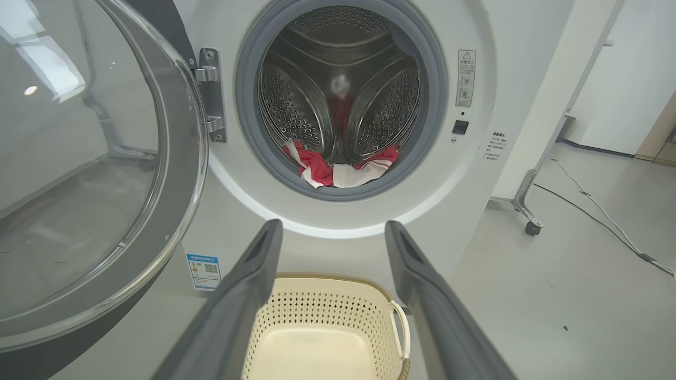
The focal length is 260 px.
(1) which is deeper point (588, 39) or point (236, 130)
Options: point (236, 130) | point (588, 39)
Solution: point (588, 39)
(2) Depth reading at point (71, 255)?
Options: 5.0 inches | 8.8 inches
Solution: 8.8 inches
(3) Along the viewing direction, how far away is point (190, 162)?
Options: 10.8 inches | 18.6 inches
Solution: 10.8 inches
